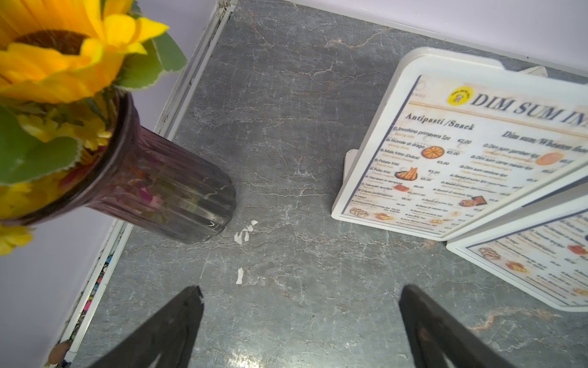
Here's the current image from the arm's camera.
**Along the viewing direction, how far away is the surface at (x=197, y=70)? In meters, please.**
Depth: 0.368 meters.

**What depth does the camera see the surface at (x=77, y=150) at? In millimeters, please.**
Its depth is about 86 millimeters.

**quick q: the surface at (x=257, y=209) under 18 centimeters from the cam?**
no

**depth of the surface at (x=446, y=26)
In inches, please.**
About 15.9 inches from the camera.

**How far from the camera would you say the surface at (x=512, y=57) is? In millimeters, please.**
The depth is 395 millimeters.

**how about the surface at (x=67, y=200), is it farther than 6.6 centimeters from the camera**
yes

